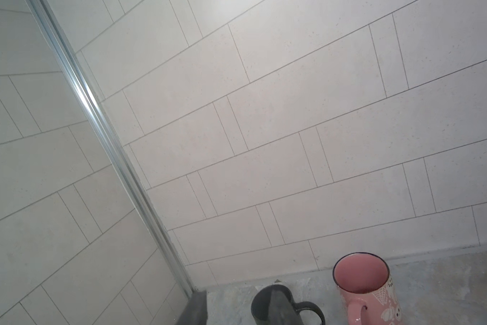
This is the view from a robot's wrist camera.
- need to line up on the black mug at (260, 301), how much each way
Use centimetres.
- In its own frame, the gripper should go toward the black mug at (260, 301) by 4.5 cm right and 35.2 cm down.
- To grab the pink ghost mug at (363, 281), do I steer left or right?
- From the hand's current position, the pink ghost mug at (363, 281) is to the right.
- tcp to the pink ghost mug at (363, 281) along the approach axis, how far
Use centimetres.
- Ignoring sideways offset, the pink ghost mug at (363, 281) is ahead of the fingertips along the gripper's pointing direction by 23.0 cm.
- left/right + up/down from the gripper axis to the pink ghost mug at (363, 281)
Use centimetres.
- Aligning the claw with the pink ghost mug at (363, 281) in the gripper's frame takes 22.5 cm right and 28.5 cm down.
